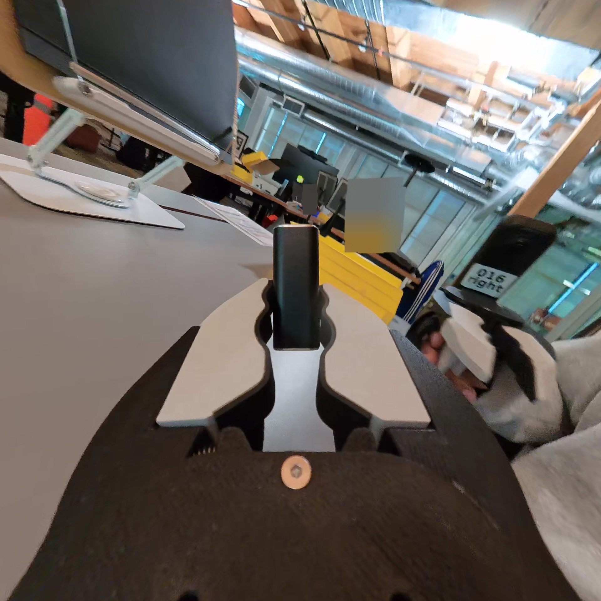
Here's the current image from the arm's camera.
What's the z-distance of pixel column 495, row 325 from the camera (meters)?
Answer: roughly 0.231 m
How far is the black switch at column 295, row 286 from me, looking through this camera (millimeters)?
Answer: roughly 114 mm
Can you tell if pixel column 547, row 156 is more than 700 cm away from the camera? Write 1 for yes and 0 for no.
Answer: 0
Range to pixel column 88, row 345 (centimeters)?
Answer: roughly 17.7 cm
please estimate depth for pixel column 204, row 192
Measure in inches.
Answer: roughly 104.1 in
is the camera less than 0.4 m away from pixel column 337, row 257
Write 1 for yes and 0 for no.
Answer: 0
